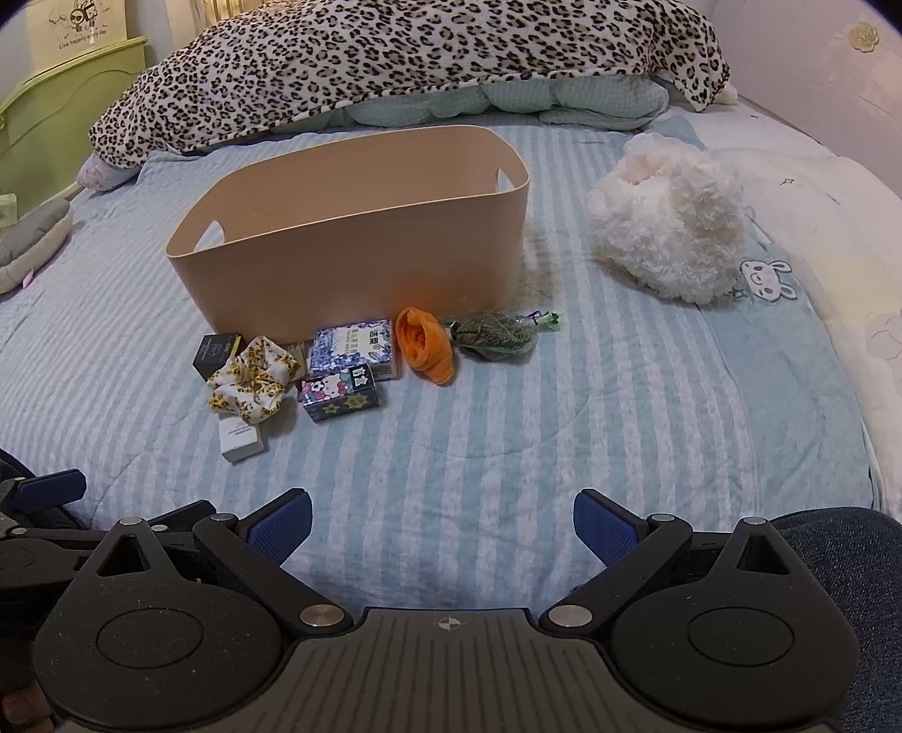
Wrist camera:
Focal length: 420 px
> Guess the length of the orange cloth at (424, 343). Use meters.
0.068 meters
> What's the depth to the orange cloth at (424, 343)? Use meters.
0.319 meters
